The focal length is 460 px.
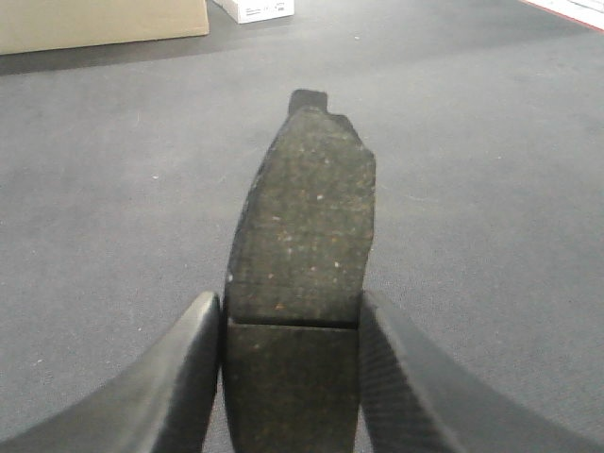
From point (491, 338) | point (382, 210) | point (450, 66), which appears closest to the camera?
point (491, 338)

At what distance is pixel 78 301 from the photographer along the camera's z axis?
430 millimetres

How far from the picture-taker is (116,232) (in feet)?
1.66

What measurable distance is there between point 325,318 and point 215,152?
541 mm

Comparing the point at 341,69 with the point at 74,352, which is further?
the point at 341,69

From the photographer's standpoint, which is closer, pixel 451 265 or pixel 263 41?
pixel 451 265

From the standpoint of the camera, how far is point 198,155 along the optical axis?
62.8 centimetres

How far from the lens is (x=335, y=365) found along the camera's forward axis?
0.11 m

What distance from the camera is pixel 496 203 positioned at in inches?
20.32

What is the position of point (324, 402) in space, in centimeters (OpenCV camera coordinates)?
(0.8, 4.7, 11.3)

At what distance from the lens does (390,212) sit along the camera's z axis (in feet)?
1.68

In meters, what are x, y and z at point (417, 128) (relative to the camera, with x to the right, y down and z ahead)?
(0.178, -0.110, 0.658)

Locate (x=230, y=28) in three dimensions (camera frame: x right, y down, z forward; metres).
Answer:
(-0.137, -0.404, 1.060)

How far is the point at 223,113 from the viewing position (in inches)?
28.58

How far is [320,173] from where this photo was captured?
0.12m

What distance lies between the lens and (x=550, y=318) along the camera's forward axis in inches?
15.46

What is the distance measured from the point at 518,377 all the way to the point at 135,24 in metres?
0.96

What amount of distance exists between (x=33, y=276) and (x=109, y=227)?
0.09 m

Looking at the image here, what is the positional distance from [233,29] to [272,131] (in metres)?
0.49

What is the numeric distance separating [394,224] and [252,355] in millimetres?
403

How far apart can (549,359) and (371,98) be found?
0.48 metres

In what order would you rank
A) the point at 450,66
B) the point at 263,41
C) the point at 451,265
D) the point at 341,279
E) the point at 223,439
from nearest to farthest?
the point at 341,279, the point at 223,439, the point at 451,265, the point at 450,66, the point at 263,41

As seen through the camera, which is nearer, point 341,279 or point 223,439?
point 341,279
